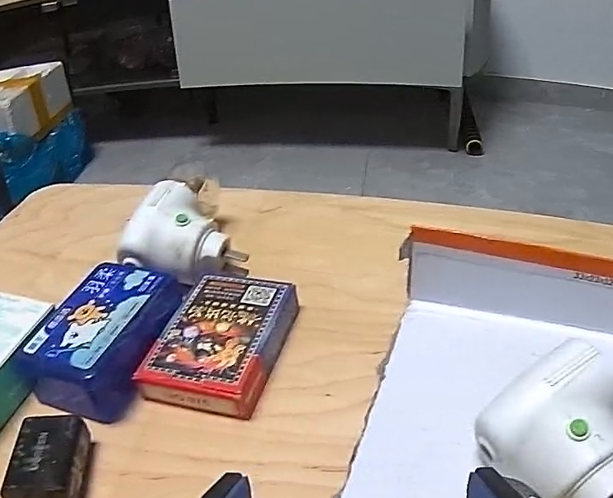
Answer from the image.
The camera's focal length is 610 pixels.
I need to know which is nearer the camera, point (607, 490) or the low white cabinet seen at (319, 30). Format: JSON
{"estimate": "point (607, 490)"}
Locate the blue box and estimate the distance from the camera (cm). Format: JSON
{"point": [102, 344], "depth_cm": 28.2}
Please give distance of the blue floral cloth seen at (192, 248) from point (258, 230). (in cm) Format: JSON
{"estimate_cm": null}
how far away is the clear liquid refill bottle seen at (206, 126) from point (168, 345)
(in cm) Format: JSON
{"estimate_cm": null}
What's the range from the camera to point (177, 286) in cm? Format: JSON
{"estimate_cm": 32.5}
